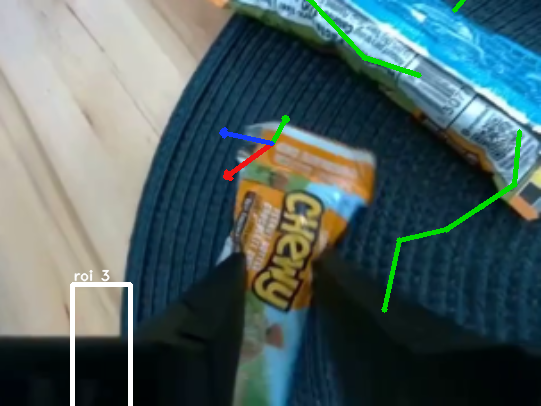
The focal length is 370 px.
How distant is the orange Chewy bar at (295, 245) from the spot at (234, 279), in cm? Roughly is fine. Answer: 3
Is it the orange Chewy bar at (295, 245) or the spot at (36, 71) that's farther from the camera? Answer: spot at (36, 71)
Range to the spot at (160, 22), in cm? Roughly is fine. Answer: 15
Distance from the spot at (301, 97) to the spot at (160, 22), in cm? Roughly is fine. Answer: 7
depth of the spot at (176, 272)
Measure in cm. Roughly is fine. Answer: 13
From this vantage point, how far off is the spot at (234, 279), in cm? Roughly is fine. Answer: 8
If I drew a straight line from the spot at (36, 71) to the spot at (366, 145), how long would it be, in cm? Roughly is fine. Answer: 15
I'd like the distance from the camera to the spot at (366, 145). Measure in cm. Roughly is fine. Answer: 12
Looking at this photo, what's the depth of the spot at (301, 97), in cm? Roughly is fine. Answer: 13
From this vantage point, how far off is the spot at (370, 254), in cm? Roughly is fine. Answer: 12
